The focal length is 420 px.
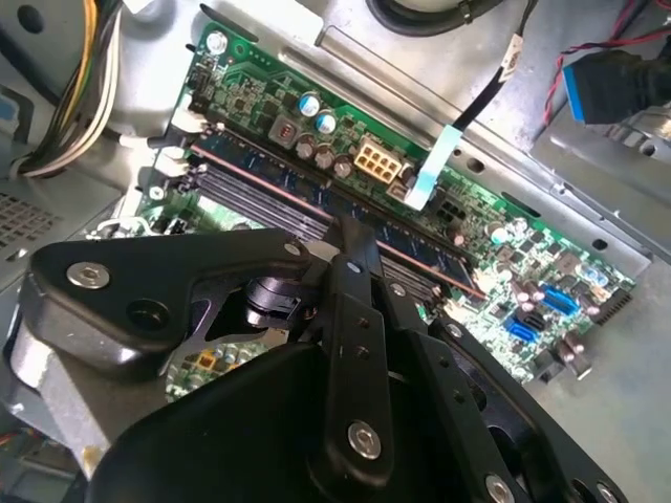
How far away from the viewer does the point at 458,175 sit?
190mm

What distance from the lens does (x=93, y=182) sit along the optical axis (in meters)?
0.20

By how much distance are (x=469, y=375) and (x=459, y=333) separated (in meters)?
0.01

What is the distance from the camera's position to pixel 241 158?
15.8 cm

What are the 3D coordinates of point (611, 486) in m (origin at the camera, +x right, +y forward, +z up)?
(0.054, 0.081, -0.046)

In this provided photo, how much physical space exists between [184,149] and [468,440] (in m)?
0.15

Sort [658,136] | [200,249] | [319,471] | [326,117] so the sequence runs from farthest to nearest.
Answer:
[326,117] → [658,136] → [200,249] → [319,471]

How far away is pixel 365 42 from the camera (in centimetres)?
17.6

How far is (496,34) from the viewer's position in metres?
0.17

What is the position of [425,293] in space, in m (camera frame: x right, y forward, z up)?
(0.047, 0.215, -0.022)

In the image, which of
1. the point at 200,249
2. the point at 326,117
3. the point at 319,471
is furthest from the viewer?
the point at 326,117

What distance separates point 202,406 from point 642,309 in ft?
0.77

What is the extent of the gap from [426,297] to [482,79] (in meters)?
0.11

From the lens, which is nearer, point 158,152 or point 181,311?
point 181,311

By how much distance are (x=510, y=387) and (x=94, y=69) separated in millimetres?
190

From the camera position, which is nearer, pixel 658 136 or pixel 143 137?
pixel 658 136

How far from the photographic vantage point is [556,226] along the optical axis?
212 millimetres

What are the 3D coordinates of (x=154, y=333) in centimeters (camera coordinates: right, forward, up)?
(-2.9, 6.7, -1.3)

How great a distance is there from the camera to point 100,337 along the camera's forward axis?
63 millimetres

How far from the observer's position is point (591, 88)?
142 mm

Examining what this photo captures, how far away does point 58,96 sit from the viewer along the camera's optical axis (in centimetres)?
18.2

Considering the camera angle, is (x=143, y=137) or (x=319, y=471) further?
(x=143, y=137)

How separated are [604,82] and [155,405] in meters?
0.16
